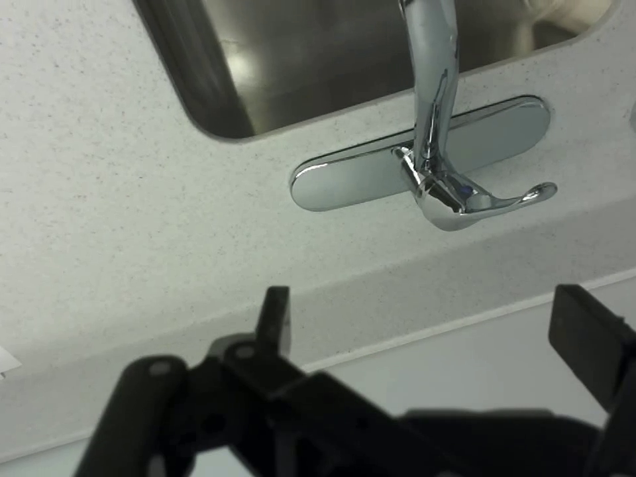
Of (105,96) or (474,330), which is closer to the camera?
(105,96)

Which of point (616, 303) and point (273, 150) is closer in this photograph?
point (273, 150)

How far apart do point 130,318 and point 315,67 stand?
0.346 m

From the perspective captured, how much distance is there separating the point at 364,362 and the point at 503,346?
13.7 centimetres

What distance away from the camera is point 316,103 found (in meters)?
0.432

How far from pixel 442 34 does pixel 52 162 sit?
33.7 cm

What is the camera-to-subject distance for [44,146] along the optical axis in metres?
0.405

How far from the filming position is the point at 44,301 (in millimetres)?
516

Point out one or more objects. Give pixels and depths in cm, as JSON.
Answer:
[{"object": "lever", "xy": [515, 201], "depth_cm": 31.4}, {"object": "tap", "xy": [449, 209], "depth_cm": 38.4}]

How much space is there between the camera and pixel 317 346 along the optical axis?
0.511 m

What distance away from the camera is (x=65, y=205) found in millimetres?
445

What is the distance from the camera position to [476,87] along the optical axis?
0.435 metres

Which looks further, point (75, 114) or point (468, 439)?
point (75, 114)

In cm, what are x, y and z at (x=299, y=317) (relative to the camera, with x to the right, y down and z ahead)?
(-2.1, 8.9, 54.5)

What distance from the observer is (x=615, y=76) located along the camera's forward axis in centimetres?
45.2

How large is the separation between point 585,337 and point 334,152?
341 mm

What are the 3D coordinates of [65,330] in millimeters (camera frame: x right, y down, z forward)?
(-282, 103, 548)

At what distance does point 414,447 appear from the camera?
0.076 meters
